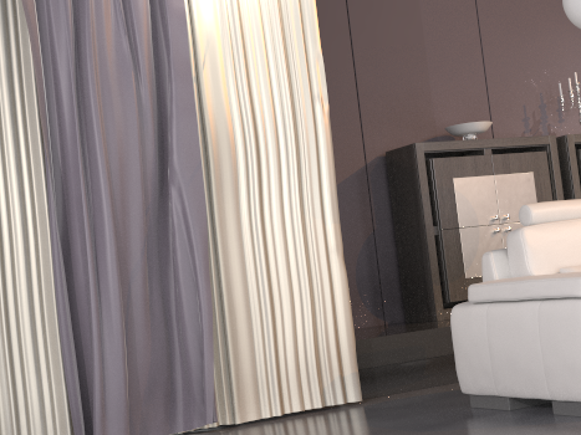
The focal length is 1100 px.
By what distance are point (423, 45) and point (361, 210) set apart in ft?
3.97

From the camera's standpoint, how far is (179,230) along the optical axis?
4967mm

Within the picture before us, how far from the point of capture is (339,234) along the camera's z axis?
545cm

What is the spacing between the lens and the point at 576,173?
23.2ft

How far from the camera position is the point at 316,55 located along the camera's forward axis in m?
5.49

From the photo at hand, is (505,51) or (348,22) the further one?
(505,51)

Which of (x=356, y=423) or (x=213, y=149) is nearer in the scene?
(x=356, y=423)

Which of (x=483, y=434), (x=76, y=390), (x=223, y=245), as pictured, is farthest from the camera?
(x=223, y=245)

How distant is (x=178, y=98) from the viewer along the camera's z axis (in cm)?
499

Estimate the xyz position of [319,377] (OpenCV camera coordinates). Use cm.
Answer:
(14, 77, 531)

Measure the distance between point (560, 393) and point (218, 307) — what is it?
1.69 metres

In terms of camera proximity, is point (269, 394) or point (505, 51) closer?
point (269, 394)

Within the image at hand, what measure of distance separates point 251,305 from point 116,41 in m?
1.36

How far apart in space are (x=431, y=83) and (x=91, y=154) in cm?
301

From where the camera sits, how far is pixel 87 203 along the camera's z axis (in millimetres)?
4750

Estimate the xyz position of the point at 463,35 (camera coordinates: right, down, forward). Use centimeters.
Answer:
(116, -122, 730)

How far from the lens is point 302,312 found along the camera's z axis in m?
5.31

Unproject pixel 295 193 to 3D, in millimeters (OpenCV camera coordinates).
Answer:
(26, -118, 5351)

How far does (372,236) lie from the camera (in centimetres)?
685

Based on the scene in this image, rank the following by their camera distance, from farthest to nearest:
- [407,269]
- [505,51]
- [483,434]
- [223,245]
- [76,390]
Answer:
[505,51]
[407,269]
[223,245]
[76,390]
[483,434]

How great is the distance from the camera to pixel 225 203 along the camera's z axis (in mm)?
5198

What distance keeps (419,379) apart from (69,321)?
1.95m

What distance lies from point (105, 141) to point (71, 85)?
28cm
